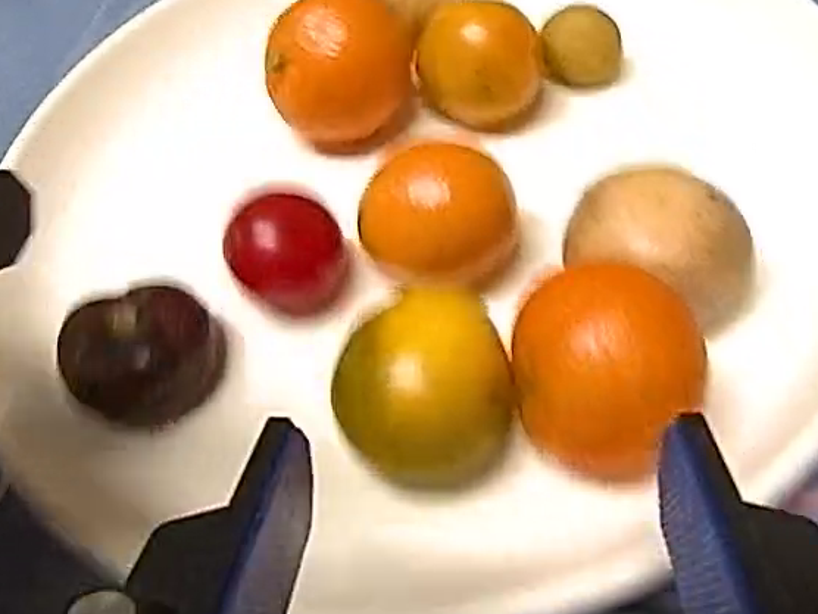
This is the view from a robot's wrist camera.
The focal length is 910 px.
The span of the cherry tomato at (286,249) from edge to edge is 33 mm.
The cherry tomato at (286,249) lies at roughly 222 mm from the camera.
